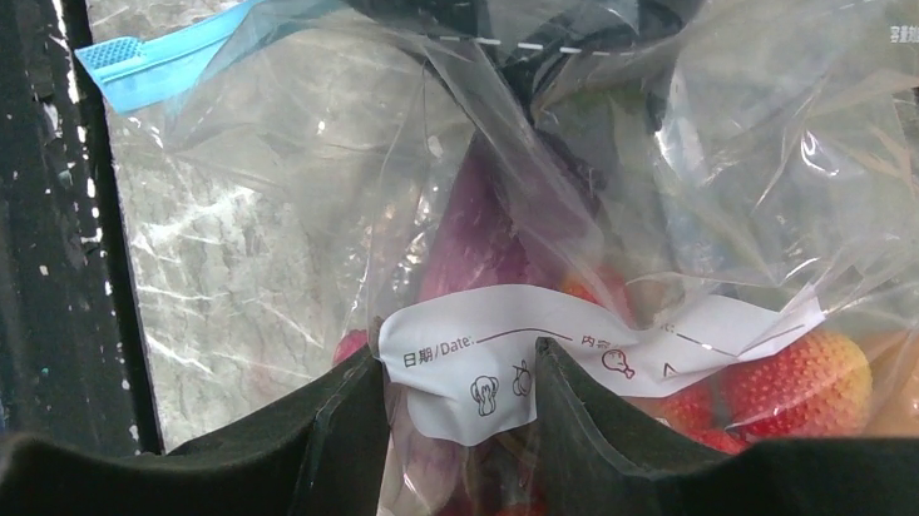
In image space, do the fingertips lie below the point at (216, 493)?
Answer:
No.
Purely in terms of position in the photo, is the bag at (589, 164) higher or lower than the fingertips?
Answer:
Higher.
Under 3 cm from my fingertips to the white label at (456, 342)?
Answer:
Yes.
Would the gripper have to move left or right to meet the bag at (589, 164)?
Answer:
right
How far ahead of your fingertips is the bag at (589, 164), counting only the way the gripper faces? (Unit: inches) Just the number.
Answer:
3.2
